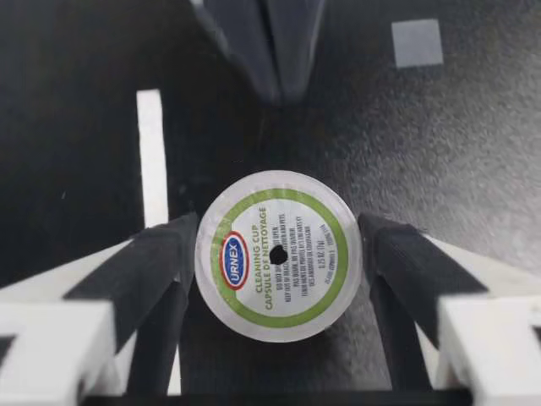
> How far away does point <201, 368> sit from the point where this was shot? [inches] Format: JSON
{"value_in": 7.9}
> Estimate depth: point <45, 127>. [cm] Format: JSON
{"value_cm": 20.9}
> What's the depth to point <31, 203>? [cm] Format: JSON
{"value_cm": 20.6}
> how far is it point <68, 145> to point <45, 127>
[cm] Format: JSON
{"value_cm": 1.2}
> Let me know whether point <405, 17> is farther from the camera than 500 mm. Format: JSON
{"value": false}
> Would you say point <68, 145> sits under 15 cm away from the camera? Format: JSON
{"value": false}
